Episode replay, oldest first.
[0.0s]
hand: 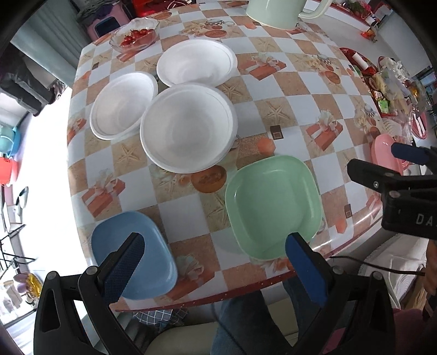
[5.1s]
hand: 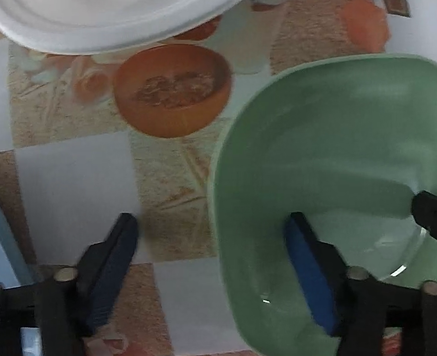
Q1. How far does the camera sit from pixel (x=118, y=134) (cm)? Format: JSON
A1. {"answer_cm": 11.0}

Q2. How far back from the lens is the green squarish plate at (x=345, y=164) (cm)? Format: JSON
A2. {"answer_cm": 11.5}

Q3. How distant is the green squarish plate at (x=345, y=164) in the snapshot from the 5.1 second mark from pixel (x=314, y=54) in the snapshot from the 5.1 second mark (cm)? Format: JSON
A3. {"answer_cm": 5.0}

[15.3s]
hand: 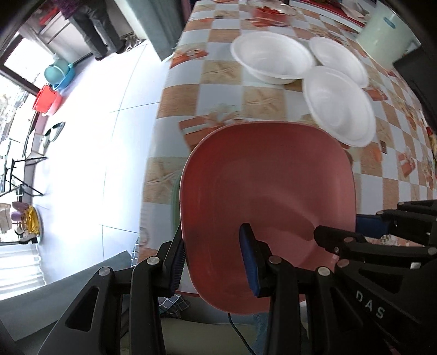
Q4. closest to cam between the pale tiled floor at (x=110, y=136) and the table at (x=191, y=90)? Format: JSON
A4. {"answer": "table"}

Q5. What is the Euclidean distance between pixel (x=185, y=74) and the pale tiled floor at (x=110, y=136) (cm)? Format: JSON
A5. {"answer_cm": 90.9}

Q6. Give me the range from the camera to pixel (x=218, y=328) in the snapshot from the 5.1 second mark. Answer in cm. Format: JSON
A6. {"answer_cm": 12.5}

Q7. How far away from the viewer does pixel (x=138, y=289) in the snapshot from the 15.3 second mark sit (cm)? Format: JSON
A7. {"answer_cm": 5.3}

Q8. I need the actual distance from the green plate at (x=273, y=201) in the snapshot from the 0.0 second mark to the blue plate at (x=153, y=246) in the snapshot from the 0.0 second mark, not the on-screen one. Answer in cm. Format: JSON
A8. {"answer_cm": 18.1}

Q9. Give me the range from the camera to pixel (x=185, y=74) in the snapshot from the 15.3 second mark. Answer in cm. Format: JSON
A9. {"answer_cm": 23.9}

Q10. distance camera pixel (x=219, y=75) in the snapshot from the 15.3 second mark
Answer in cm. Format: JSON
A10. {"answer_cm": 23.3}

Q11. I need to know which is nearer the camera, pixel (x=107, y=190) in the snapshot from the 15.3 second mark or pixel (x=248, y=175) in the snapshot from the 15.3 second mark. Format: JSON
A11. {"answer": "pixel (x=248, y=175) in the snapshot from the 15.3 second mark"}

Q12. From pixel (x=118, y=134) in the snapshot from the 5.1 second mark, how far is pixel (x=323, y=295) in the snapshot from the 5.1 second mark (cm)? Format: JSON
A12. {"answer_cm": 9.7}

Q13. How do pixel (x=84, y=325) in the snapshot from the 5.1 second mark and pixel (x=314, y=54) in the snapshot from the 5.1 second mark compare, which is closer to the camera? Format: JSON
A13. {"answer": "pixel (x=84, y=325) in the snapshot from the 5.1 second mark"}

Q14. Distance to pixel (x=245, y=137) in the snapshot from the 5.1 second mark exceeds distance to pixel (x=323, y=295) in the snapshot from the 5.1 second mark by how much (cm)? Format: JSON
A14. {"answer_cm": 3.3}

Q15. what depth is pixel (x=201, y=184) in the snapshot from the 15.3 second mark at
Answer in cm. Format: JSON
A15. {"answer_cm": 11.9}

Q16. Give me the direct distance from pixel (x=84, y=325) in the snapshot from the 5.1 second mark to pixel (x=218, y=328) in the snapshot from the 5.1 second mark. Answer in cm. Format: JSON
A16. {"answer_cm": 7.8}

